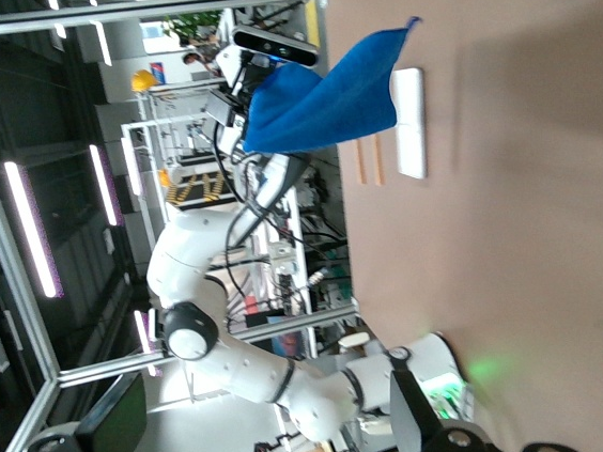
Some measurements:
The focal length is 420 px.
Input: How far from the camera would you say pixel (498, 171) is, in mm?
Output: approx. 706 millimeters
Input: What distance separates pixel (367, 310) from the camera, in mm?
Output: approx. 1579 millimeters
Input: Depth to pixel (439, 93), please. [mm]
Output: approx. 832 millimeters
Input: From where the camera sits, does pixel (448, 259) lie nearer than pixel (1, 218)?
Output: yes
Input: camera to pixel (327, 391) distance pls
[mm]
Output: approx. 849 millimeters
Input: How far is pixel (1, 218) to pixel (400, 308), in mm?
Output: approx. 1301 millimeters
Input: Calculate the distance from pixel (448, 259) to pixel (327, 391). [mm]
Output: approx. 388 millimeters
Input: What's the distance to pixel (400, 308) from the camera position, in mm?
Output: approx. 1248 millimeters
